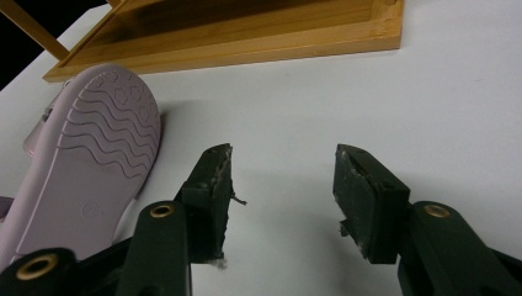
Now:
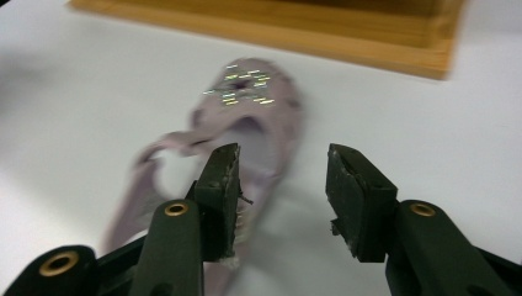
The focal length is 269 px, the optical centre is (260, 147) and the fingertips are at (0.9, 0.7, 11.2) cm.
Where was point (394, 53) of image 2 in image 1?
[338, 34]
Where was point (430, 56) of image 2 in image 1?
[378, 25]
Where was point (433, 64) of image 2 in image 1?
[383, 33]
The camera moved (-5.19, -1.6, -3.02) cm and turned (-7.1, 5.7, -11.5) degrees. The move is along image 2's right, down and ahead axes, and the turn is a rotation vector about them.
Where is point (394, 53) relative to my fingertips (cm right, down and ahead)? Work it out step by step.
Same point in image 1: (338, 34)
Lens distortion: small
Without the rotation = (338, 34) rotated by (7.1, -5.7, 11.5) degrees = (338, 13)
Shift in x = 338 - 394 = -56 px
Pixels from centre = 338 - 260 = 78 px
Depth = (focal length × move right - pixels from centre × move ahead) / shift = (269 × (-5.19) - 78 × (-3.02)) / (-56) = (-1396.11 - (-235.56)) / (-56) = -1160.55 / (-56) = 20.7 cm
Right of the camera = (x - centre x) × depth / focal length = (394 - 260) × 20.7 / 269 = 10.3 cm
Down from the camera = (y - centre y) × depth / focal length = (53 - 147) × 20.7 / 269 = -7.2 cm
From the fingertips = (right, down, depth) - fingertips = (10.3, -7.2, 20.7) - (0.9, 0.7, 11.2) = (9.4, -7.9, 9.5) cm
Is that point where the fingertips would close? no
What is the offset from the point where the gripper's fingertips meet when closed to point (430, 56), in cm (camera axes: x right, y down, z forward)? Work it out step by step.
Same point in image 1: (378, 25)
Lens distortion: small
Without the rotation = (378, 25) rotated by (7.1, -5.7, 11.5) degrees = (379, 13)
Shift in x = 379 - 430 = -51 px
Pixels from centre = 379 - 260 = 119 px
Depth = (focal length × move right - pixels from centre × move ahead) / shift = (269 × (-5.19) - 119 × (-3.02)) / (-51) = (-1396.11 - (-359.38)) / (-51) = -1036.73 / (-51) = 20.3 cm
Right of the camera = (x - centre x) × depth / focal length = (430 - 260) × 20.3 / 269 = 12.8 cm
Down from the camera = (y - centre y) × depth / focal length = (56 - 147) × 20.3 / 269 = -6.9 cm
From the fingertips = (right, down, depth) - fingertips = (12.8, -6.9, 20.3) - (0.9, 0.7, 11.2) = (11.9, -7.6, 9.1) cm
Is that point where the fingertips would close? no
